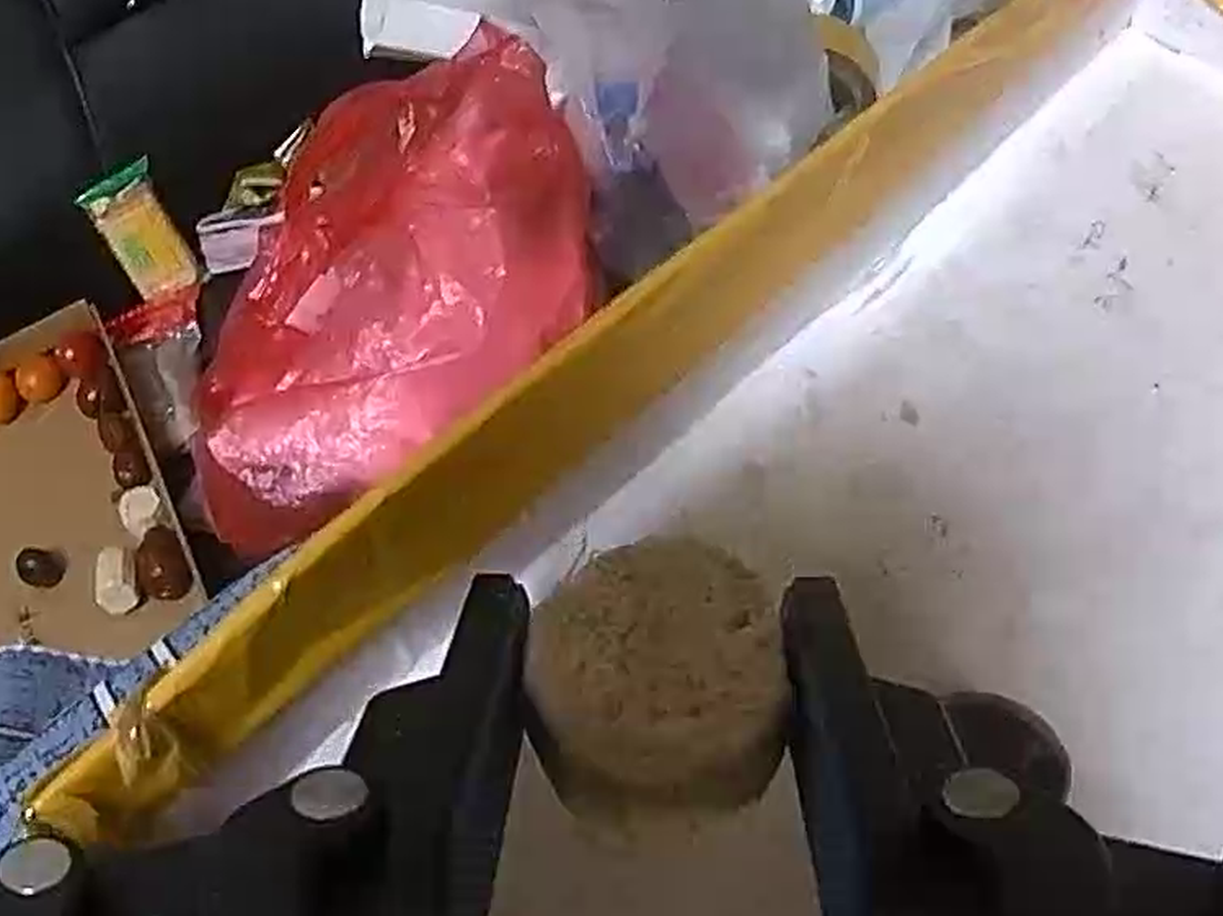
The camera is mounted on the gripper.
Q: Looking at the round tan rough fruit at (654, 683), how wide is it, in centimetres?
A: Around 2.6 cm, I'd say.
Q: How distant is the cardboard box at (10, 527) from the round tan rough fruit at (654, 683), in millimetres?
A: I'd say 547 mm.
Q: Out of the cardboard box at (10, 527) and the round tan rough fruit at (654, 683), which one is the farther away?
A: The cardboard box is further.
